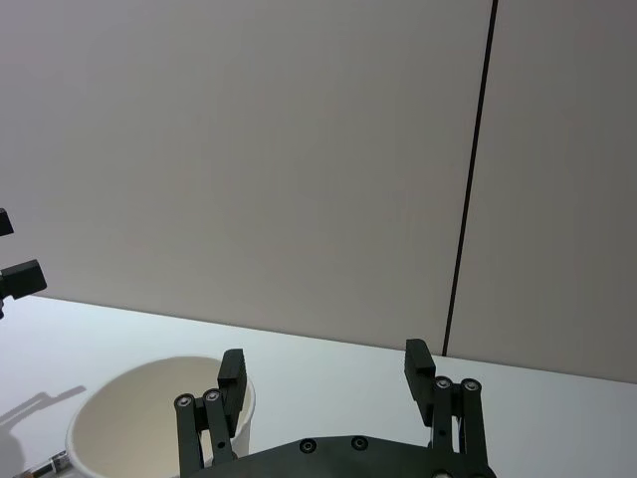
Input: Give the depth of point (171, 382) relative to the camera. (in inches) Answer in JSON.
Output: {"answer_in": 9.4}
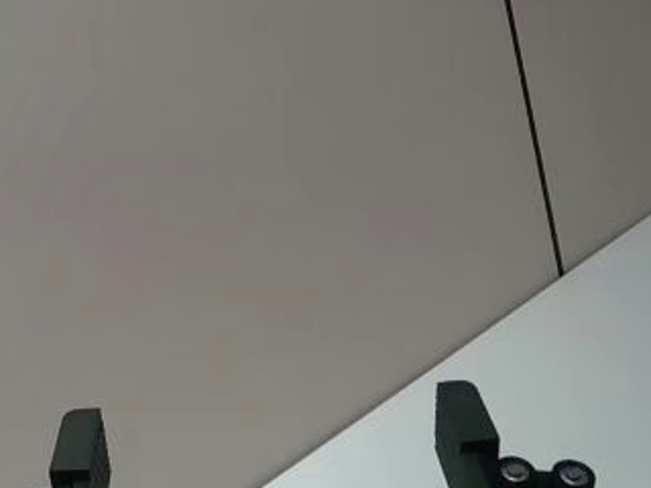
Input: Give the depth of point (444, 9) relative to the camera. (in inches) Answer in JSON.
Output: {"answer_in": 17.6}
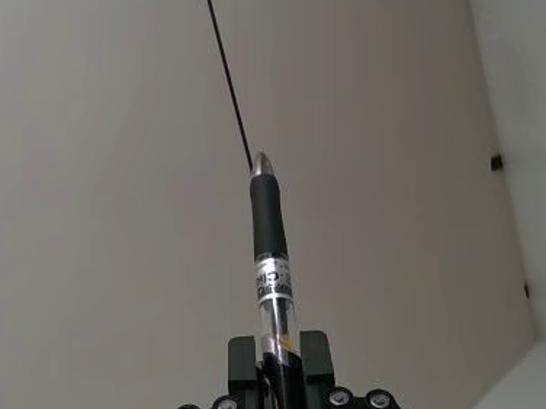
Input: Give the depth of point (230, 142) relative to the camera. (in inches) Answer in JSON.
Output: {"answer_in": 19.0}
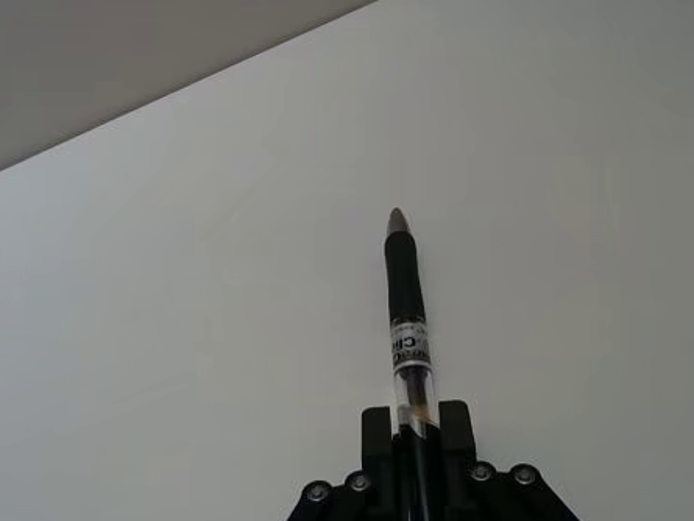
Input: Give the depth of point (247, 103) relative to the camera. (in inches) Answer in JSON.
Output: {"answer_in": 12.5}
